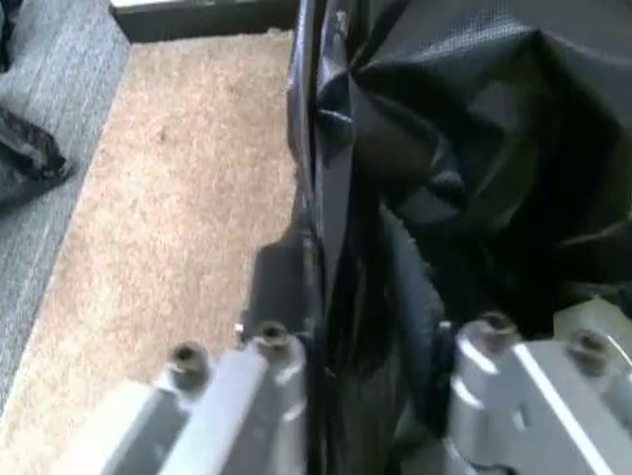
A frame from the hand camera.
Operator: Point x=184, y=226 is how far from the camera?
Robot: 556 millimetres
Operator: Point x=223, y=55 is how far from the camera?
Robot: 629 millimetres
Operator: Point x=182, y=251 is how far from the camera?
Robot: 544 millimetres
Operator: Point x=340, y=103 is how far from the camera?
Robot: 122 millimetres
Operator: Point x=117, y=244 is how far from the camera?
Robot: 578 millimetres
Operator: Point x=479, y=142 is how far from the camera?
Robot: 138 millimetres
